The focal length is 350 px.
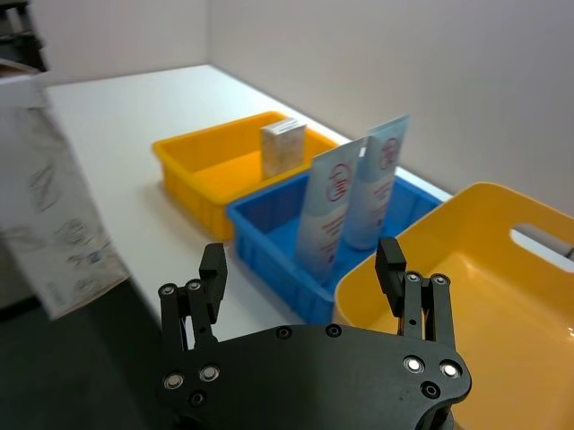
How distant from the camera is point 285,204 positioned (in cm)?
47.8

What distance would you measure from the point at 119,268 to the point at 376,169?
287 mm

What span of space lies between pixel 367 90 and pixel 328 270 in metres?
0.378

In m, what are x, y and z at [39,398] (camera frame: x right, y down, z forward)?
(-0.661, 0.492, 0.927)

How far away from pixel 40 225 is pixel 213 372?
9.1cm

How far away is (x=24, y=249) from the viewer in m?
0.137

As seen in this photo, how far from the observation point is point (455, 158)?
56.1 centimetres

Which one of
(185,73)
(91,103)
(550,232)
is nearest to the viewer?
(550,232)

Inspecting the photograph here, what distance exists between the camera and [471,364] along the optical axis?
0.359 meters

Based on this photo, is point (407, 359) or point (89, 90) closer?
point (407, 359)

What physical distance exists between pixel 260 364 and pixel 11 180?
0.363 ft

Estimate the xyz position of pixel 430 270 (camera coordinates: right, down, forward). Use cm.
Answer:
(17.9, 7.2, 44.3)

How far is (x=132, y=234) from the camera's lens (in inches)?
19.20

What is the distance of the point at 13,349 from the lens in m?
1.016

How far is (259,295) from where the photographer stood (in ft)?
1.372

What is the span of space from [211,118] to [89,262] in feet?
2.172

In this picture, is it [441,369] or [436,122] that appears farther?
[436,122]

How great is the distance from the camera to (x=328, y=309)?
13.24 inches

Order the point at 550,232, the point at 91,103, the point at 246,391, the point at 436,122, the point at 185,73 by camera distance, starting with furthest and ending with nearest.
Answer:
the point at 185,73
the point at 91,103
the point at 436,122
the point at 550,232
the point at 246,391

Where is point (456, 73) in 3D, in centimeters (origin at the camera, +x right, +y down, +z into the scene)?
(24.0, -20.1, 50.1)

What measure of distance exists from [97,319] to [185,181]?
868 mm

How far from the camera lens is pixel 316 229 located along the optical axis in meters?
0.356

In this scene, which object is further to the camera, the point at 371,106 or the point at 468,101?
the point at 371,106
